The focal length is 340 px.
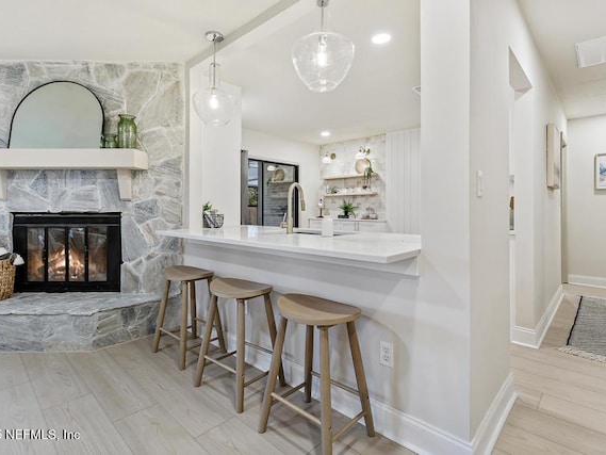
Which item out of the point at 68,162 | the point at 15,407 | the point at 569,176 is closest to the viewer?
the point at 15,407

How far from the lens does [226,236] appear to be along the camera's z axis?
227cm

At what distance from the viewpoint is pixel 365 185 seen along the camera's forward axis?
20.5 feet

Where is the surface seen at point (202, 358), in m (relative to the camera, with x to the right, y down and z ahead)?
(-0.63, 0.82, 2.11)

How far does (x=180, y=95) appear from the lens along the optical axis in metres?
3.16

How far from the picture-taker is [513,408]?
1.95 metres

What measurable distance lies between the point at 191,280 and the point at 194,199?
925mm

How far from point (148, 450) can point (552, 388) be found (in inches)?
93.8

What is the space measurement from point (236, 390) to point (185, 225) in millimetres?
1710

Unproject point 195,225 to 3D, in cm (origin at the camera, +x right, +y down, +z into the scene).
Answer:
(-99, -2, 312)

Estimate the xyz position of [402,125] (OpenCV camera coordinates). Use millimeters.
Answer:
(1550, -1602, 5309)

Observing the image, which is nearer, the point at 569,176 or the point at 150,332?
the point at 150,332

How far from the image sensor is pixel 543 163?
120 inches

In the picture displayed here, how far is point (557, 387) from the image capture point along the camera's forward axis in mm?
2182

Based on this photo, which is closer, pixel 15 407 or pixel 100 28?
pixel 15 407

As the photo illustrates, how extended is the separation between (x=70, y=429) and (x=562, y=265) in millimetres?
6106

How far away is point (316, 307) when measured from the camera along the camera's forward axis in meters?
1.67

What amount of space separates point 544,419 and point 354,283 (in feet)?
4.20

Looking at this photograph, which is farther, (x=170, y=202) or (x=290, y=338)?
(x=170, y=202)

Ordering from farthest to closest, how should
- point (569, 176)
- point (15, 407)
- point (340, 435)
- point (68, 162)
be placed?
1. point (569, 176)
2. point (68, 162)
3. point (15, 407)
4. point (340, 435)

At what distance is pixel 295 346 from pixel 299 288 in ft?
1.29

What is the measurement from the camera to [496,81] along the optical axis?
1795 mm

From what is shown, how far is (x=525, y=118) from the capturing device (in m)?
2.74
